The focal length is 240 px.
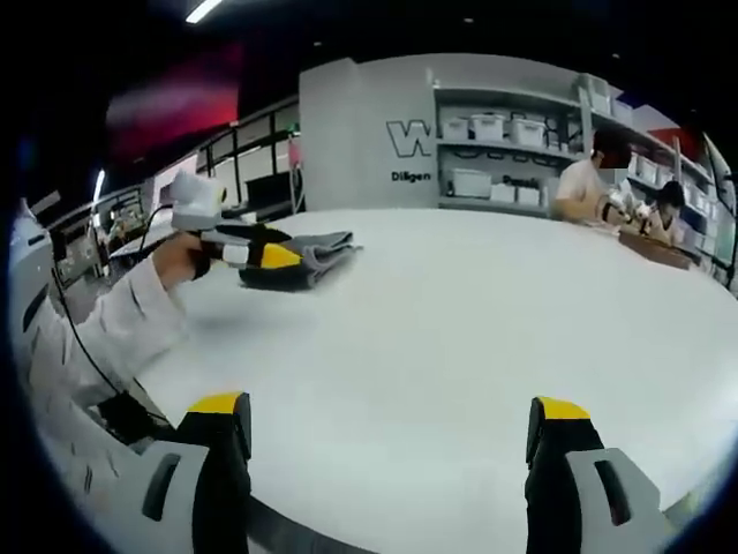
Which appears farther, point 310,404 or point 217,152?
point 217,152

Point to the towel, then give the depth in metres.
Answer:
(311, 256), 0.362 metres

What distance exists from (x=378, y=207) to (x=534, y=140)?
76.27 inches

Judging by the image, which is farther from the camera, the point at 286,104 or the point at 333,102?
the point at 286,104

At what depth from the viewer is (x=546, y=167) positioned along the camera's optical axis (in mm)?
2077

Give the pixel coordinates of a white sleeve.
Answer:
(110, 329)

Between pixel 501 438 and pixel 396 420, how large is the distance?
0.08 m

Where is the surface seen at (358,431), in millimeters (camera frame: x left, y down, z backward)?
(18, 105, -157)

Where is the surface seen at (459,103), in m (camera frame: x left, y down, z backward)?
(-0.839, -2.004, -2.011)

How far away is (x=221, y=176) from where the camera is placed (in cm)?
385.4

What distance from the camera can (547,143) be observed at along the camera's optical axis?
1941mm

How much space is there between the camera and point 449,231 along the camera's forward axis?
2.267 feet

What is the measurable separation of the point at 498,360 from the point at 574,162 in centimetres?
286.6

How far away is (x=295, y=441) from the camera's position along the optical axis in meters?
0.15

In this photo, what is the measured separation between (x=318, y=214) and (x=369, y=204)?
1774 millimetres

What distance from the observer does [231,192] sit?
3951 millimetres

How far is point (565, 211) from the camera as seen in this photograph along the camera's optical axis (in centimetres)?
96.3

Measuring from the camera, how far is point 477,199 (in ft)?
6.85

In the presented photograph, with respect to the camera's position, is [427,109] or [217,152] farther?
[217,152]
